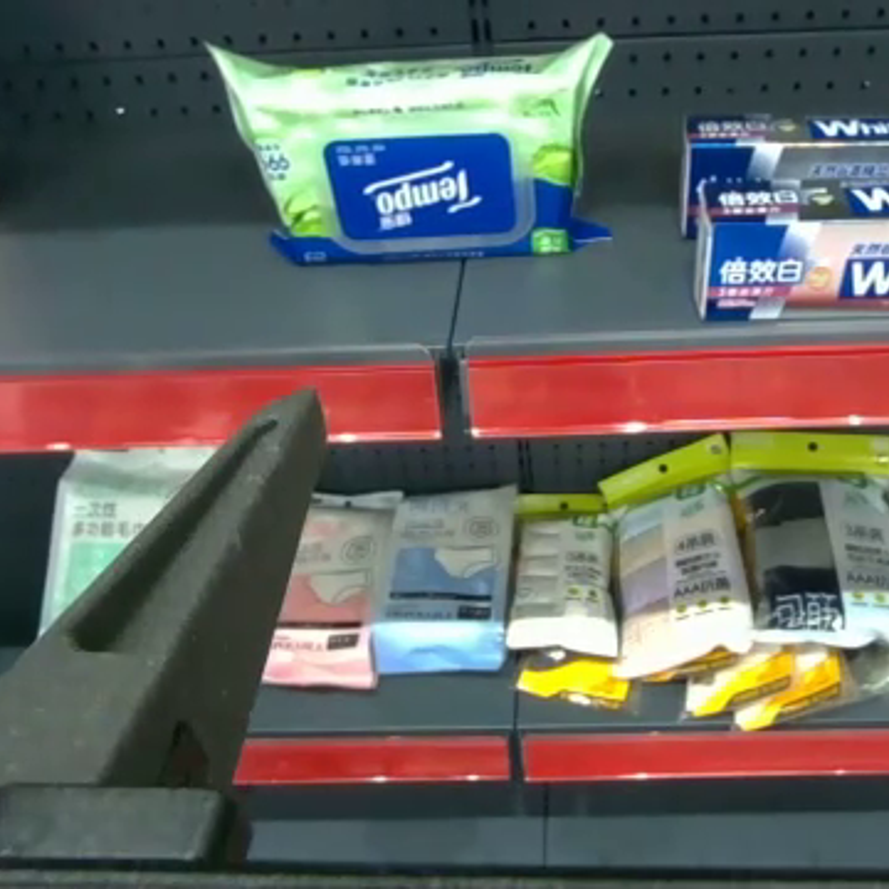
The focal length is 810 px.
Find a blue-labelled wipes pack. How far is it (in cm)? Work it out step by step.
Location: (411, 149)
Edge pixels: (256, 154), (582, 144)
Apparent size = √((582 - 256)² + (154 - 144)²) = 326 px
Physical size ≈ 16.5 cm
Distance = focal length × physical size / apparent size = 810 × 16.5 / 326 = 41.0 cm
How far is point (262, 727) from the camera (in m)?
0.70
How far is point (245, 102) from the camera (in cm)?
39.0
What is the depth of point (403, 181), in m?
0.41
